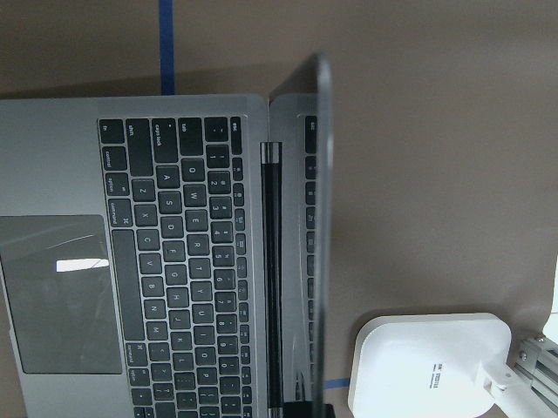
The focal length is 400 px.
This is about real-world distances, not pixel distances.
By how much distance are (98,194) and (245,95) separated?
5.15 inches

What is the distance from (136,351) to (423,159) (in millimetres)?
292

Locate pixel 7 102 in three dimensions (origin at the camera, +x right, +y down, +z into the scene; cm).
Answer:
(-18.6, -7.5, 27.6)

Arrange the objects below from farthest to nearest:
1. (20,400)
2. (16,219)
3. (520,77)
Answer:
1. (520,77)
2. (20,400)
3. (16,219)

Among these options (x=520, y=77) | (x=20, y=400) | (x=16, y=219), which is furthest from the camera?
(x=520, y=77)

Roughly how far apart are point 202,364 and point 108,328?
0.082 metres

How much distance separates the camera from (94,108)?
285 mm

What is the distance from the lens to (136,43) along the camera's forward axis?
0.287 meters

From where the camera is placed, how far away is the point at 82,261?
0.308 meters

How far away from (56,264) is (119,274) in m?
0.046

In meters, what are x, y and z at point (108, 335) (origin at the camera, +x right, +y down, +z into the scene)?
(-0.137, 0.101, 0.326)

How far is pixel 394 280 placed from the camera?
1.243 feet

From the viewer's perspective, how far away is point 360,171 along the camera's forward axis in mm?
345

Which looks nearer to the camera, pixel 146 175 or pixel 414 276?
pixel 146 175

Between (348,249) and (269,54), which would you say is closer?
(269,54)

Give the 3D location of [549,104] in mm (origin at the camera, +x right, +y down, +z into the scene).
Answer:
(248, -97, 369)

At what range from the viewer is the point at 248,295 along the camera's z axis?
1.092 feet

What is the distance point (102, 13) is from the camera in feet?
0.915

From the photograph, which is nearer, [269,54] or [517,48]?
[269,54]

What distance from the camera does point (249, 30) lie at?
301mm

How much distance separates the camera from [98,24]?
0.918ft

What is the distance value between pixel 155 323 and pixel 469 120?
31.8 cm

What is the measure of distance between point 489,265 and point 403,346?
0.117 metres
